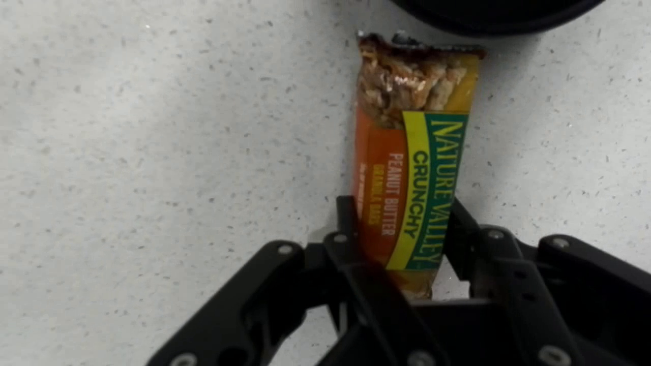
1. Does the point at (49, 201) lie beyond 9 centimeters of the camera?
Yes.
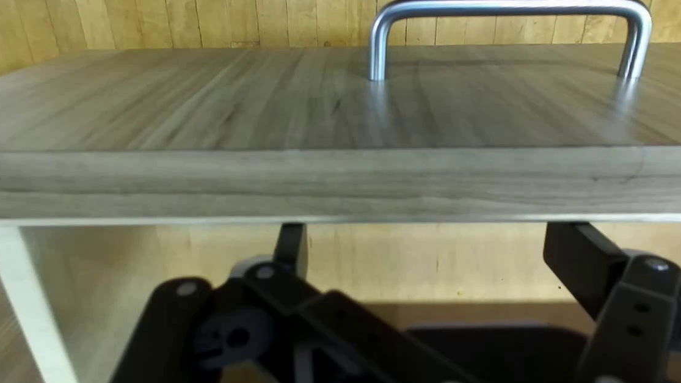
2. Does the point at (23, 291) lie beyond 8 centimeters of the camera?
Yes.
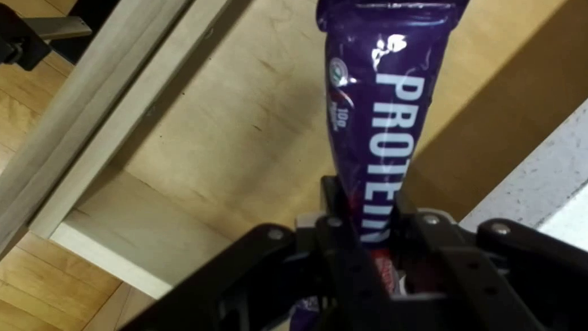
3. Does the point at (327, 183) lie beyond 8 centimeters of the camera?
Yes.
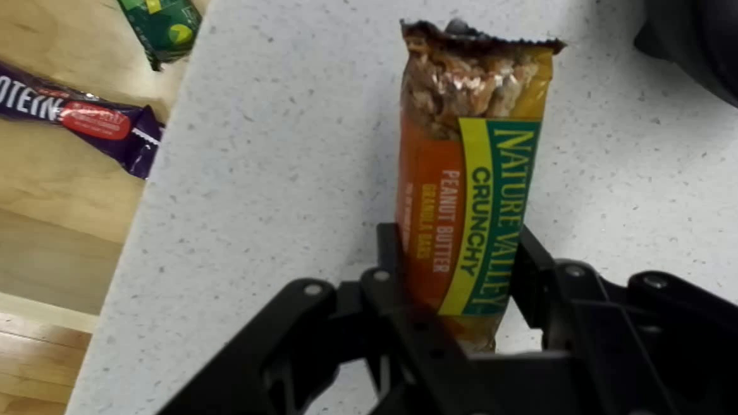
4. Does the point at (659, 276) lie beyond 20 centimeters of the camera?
No.
